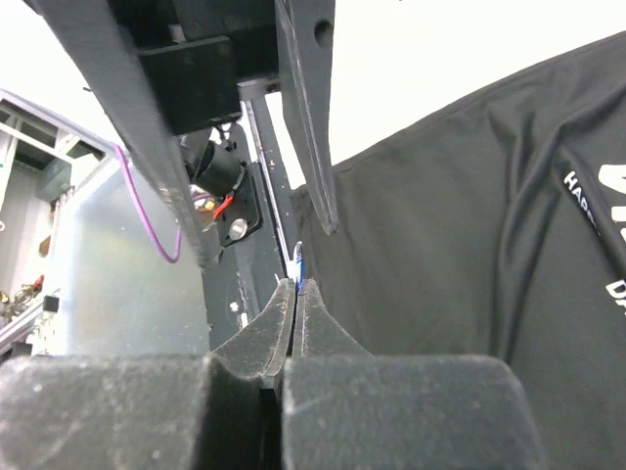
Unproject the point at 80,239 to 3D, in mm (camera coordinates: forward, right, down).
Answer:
(778, -480, 5)

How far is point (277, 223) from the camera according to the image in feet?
1.562

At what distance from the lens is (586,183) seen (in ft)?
0.949

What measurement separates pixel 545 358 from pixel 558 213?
0.111 meters

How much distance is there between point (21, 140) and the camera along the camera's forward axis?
8.140 ft

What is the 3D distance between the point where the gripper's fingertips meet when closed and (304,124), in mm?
64

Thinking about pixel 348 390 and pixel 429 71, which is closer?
pixel 348 390

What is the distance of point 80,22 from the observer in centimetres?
11.7

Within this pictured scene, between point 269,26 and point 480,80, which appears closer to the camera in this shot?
point 269,26

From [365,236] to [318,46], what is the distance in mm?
261

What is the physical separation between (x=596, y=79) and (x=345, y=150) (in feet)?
0.790

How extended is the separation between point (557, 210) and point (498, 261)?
6.0cm

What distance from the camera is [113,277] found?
649mm

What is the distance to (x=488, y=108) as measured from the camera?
1.194ft

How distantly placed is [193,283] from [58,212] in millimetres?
583

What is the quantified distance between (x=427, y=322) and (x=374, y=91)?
28.0 cm

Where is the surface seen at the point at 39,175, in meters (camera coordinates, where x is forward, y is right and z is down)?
(2.711, -1.972, -0.438)

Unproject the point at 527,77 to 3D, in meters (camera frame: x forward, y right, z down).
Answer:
(0.352, 0.196, -0.147)

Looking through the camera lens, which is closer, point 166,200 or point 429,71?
point 166,200

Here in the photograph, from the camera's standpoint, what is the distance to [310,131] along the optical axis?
0.154m

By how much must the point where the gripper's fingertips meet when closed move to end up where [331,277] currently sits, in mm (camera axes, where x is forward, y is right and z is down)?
(247, 22, 22)

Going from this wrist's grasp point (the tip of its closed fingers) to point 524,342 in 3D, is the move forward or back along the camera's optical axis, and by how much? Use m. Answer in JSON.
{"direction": "forward", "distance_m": 0.130}

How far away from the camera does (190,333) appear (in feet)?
1.608

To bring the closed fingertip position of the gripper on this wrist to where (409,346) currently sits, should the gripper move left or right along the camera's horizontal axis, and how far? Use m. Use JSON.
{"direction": "right", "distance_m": 0.086}

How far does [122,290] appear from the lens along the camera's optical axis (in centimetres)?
61.9

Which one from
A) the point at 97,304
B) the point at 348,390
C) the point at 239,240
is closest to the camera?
the point at 348,390

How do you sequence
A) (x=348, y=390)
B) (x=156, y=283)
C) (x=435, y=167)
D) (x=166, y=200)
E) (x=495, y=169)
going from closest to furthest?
(x=348, y=390) → (x=166, y=200) → (x=495, y=169) → (x=435, y=167) → (x=156, y=283)
